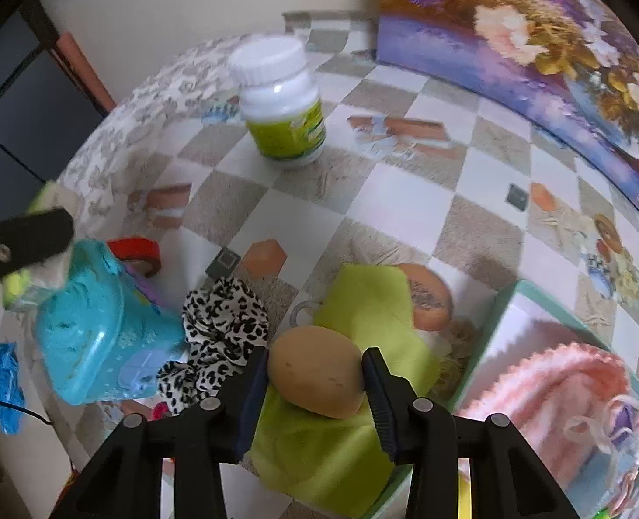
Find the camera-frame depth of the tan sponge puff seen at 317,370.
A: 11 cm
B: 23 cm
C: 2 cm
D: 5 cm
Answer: A: 11 cm
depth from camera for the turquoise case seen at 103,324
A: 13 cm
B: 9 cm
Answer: B: 9 cm
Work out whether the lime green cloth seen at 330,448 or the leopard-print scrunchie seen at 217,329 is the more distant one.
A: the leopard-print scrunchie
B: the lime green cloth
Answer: A: the leopard-print scrunchie
